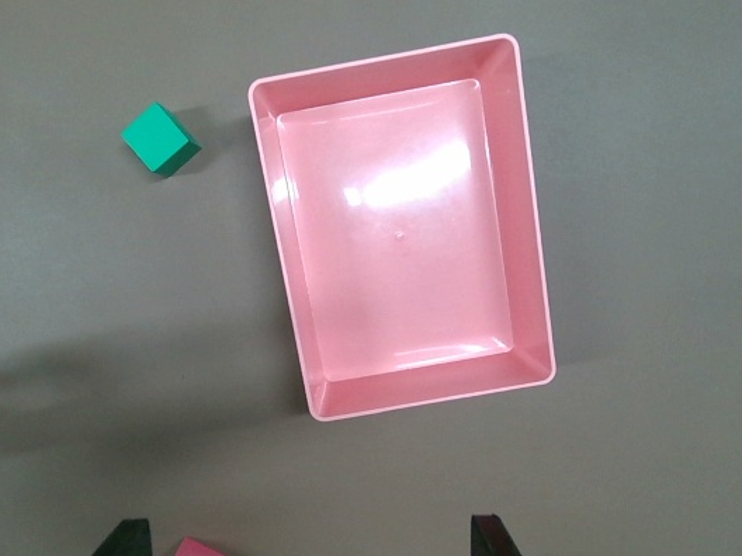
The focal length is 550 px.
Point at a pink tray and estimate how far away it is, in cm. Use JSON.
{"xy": [395, 156], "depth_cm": 58.2}
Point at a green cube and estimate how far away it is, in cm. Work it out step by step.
Position in the image: (155, 135)
Edges: (141, 157), (181, 122)
Size in the image = sqrt((181 - 141)^2 + (157 - 122)^2) = 53 px
Physical size ≈ 5.3 cm
Distance from the camera = focal length * physical size / size in the image = 550 * 5.3 / 53 = 55.0 cm
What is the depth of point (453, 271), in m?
0.60
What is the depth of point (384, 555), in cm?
66.9
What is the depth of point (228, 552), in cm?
66.9
